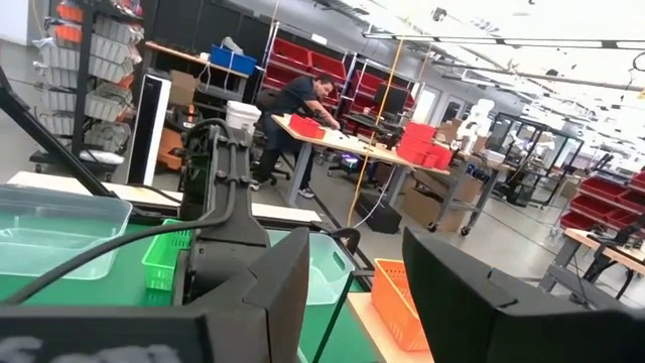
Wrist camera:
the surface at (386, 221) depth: 3.26 m
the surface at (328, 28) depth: 4.67 m
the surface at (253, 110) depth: 3.36 m
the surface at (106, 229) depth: 0.58 m
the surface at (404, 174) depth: 3.46 m
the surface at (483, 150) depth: 3.76 m
